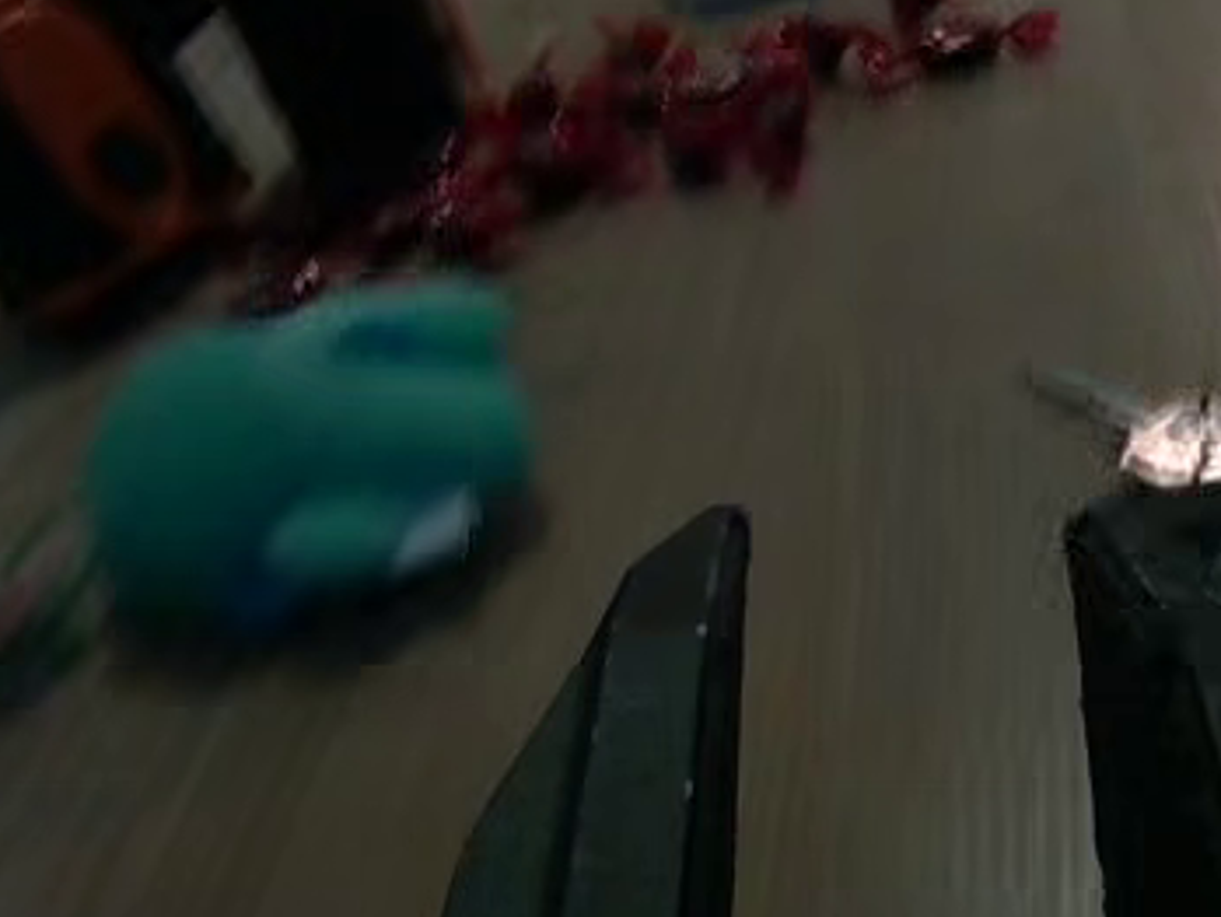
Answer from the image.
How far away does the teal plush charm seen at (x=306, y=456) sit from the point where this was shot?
28 centimeters

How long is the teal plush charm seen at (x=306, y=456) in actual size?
9 centimeters

